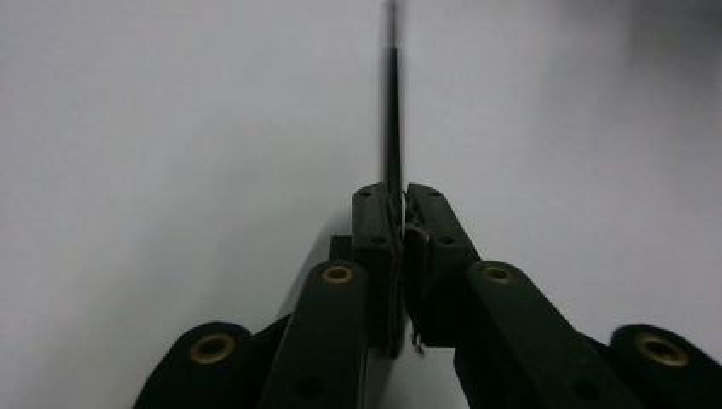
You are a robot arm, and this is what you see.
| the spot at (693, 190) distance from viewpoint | 5.2 inches |
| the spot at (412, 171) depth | 5.0 inches |
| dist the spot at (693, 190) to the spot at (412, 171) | 4.1 inches |
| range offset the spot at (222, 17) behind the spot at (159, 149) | 1.3 inches |
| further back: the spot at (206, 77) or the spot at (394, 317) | The spot at (206, 77) |
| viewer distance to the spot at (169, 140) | 4.9 inches |
